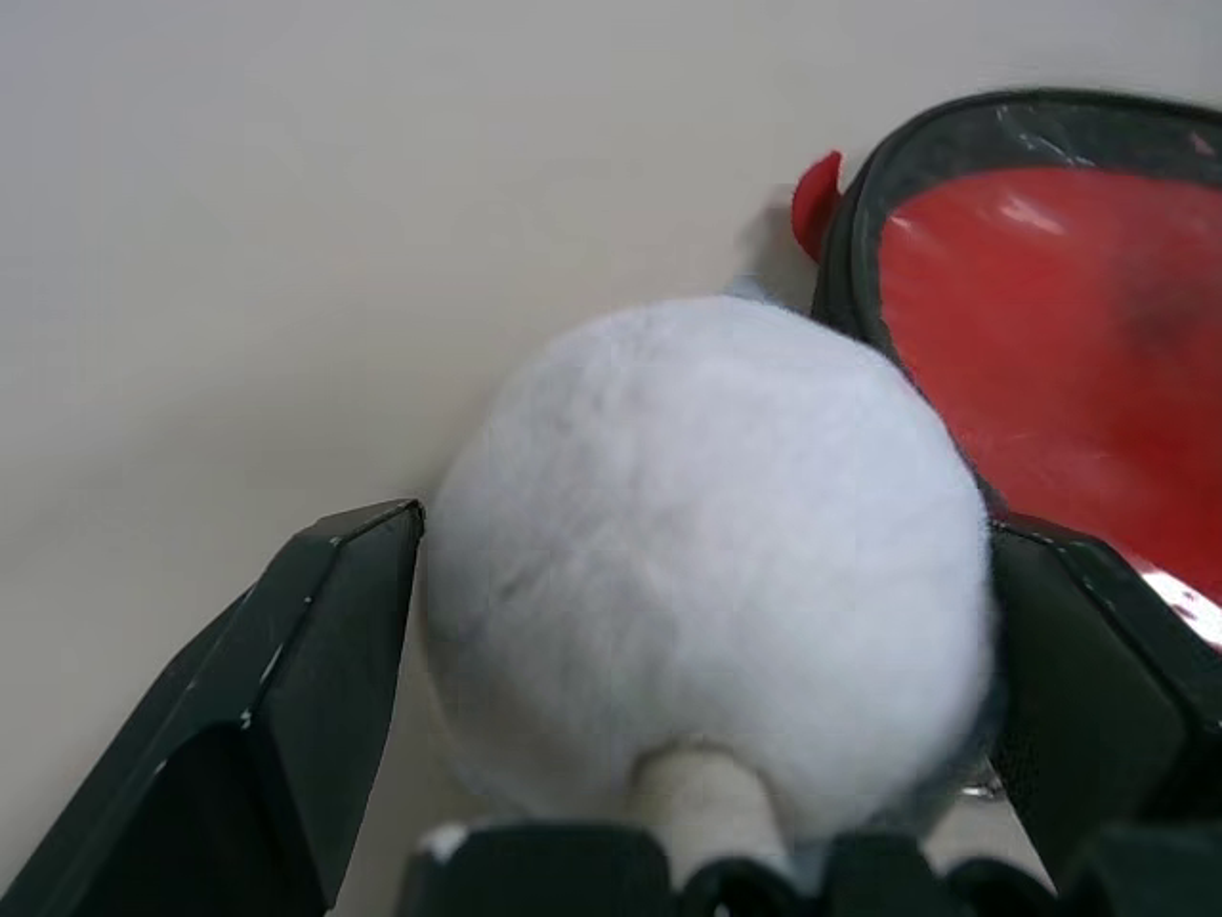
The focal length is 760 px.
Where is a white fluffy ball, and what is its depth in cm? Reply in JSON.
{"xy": [709, 553], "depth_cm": 7.1}
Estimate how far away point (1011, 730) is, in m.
0.08
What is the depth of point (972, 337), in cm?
16.6
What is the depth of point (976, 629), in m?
0.08
